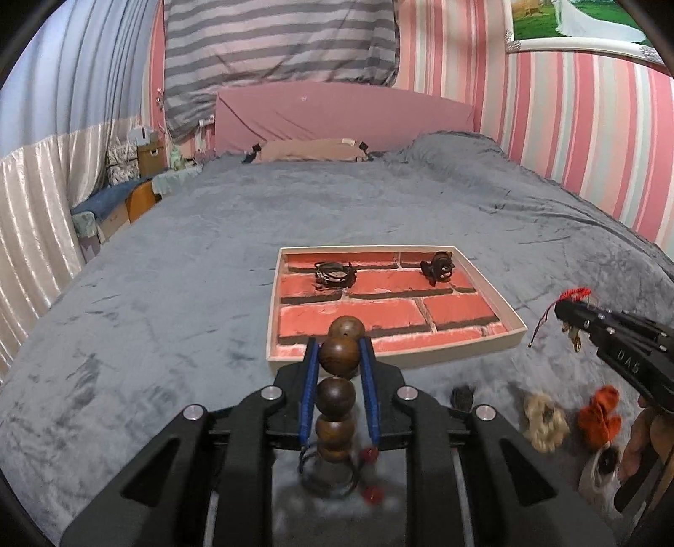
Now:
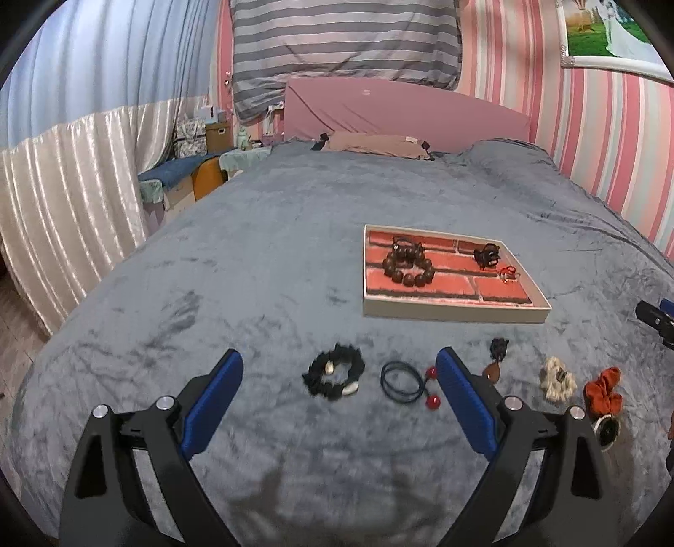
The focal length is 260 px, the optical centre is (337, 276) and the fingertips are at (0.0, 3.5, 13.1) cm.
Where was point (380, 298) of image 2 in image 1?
[293, 353]
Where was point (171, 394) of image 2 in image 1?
[83, 482]
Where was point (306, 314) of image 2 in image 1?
[205, 382]
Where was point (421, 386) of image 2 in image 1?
[354, 475]
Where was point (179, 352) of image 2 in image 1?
[83, 433]
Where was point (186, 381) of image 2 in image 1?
[93, 468]
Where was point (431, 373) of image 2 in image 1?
[368, 455]
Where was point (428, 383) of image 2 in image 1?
[364, 469]
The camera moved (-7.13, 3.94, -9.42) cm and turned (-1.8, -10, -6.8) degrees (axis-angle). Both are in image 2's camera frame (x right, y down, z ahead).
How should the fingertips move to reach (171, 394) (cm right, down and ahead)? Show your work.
Match in image 1: (83, 482)
Lens distortion: too large to triangulate
Estimated depth ≈ 23.8 cm
Right of the camera ≈ -19.7 cm
Down from the camera ≈ 14.1 cm
From the fingertips = (right, down, depth) - fingertips = (-19.7, 14.1, 23.8) - (0.0, 3.5, 13.1) = (-19.7, 10.6, 10.7) cm
Would the fingertips close on that exact spot? no
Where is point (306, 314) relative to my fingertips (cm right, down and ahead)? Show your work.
Match in image 1: (205, 382)
Lens distortion: too large to triangulate
Estimated depth ≈ 36.5 cm
Right of the camera ≈ -4.4 cm
Down from the camera ≈ 5.5 cm
From the fingertips = (right, down, depth) - fingertips = (-4.4, 5.5, 36.5) - (0.0, 3.5, 13.1) = (-4.4, 2.0, 23.4) cm
Would the fingertips close on that exact spot? no
